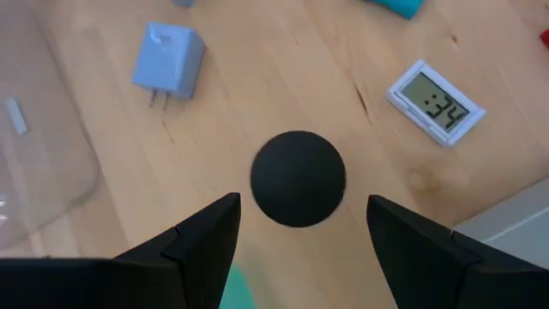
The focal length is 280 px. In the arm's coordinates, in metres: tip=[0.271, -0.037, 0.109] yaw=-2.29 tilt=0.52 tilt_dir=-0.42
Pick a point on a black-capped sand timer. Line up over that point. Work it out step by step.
Black-capped sand timer: at (298, 179)
Going straight down, the gripper lands at: (302, 205)
Offset right in the image: about 0.000 m
Offset up in the image: about 0.009 m
Image right, in the arm's axes = (cos(yaw), sin(yaw)) = (cos(-2.29), sin(-2.29)) = (-0.659, -0.752)
Image up, in the arm's axes = (-sin(yaw), cos(yaw)) = (0.752, -0.659)
Move = offset right * image right + offset up * image up = 0.000 * (-0.659, -0.752) + 0.009 * (0.752, -0.659) = (0.007, -0.006) m
New position = tip + move = (0.271, -0.037) + (0.007, -0.006) = (0.278, -0.043) m
Length of the move = sqrt(0.007^2 + (-0.006)^2) = 0.009 m
Lined up to begin with (within 0.02 m)? 0.009 < 0.02, so yes
